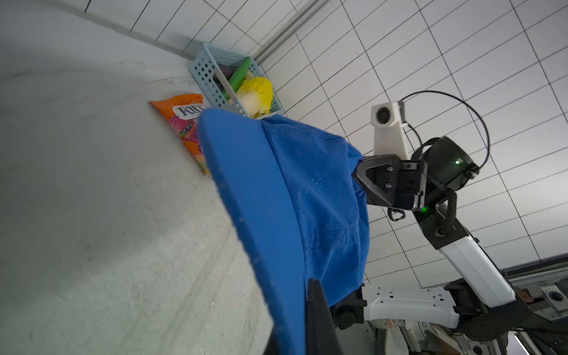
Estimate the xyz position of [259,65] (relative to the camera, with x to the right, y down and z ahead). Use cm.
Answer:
(-12.6, -40.9, 77.1)

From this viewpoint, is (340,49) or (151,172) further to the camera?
(340,49)

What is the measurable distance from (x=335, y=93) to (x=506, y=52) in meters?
0.462

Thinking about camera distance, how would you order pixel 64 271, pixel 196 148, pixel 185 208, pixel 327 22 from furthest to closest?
pixel 327 22 → pixel 196 148 → pixel 185 208 → pixel 64 271

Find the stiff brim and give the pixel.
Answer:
(245,185)

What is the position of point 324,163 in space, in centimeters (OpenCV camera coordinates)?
(2.6, -1.1, 15.8)

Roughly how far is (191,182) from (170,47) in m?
0.379

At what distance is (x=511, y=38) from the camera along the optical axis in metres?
0.532

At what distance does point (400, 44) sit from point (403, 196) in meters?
0.583

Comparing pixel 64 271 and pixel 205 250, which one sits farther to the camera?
pixel 205 250

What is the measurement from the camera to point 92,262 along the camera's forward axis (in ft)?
0.759

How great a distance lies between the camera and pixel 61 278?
208mm

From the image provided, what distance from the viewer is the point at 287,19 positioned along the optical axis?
2.203 feet

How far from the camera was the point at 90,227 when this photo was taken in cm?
24.2

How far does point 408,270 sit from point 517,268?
11.97 inches

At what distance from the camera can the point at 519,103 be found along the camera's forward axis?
552mm

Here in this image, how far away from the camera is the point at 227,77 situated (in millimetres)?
622

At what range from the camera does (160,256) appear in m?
0.295
